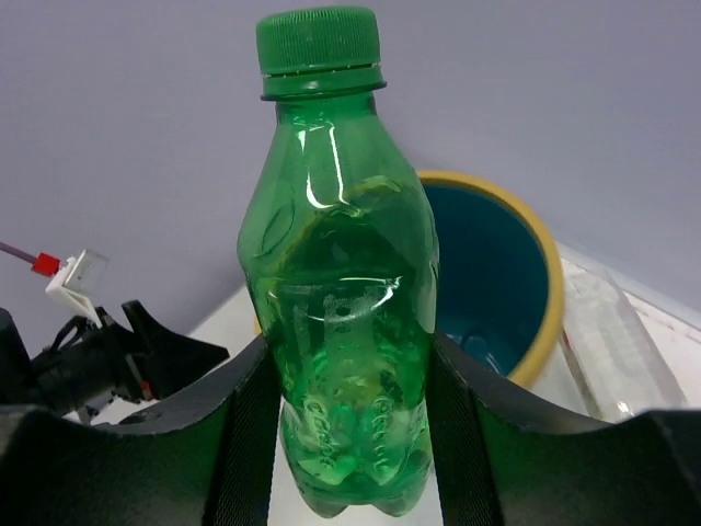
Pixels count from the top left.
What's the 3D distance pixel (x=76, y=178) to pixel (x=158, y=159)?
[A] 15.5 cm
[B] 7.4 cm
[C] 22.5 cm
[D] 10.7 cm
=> [D] 10.7 cm
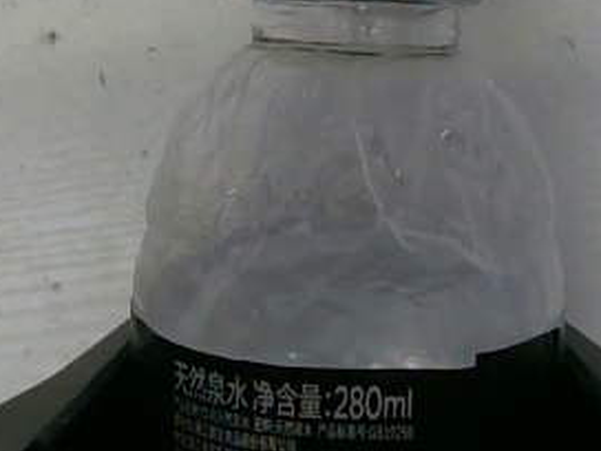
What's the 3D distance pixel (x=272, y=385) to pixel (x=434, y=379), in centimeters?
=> 1.8 cm
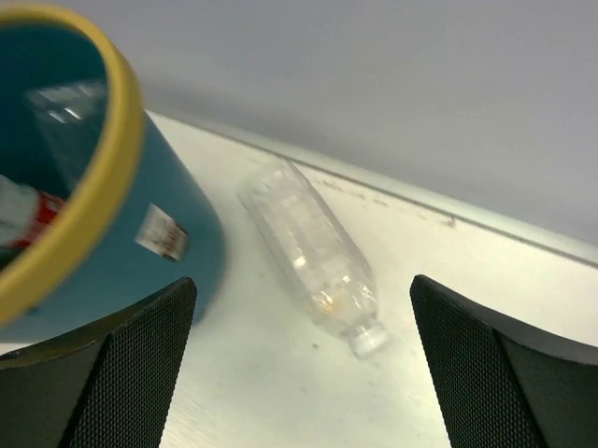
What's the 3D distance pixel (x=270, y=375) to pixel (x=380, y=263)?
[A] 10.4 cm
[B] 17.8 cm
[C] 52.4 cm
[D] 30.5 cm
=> [B] 17.8 cm
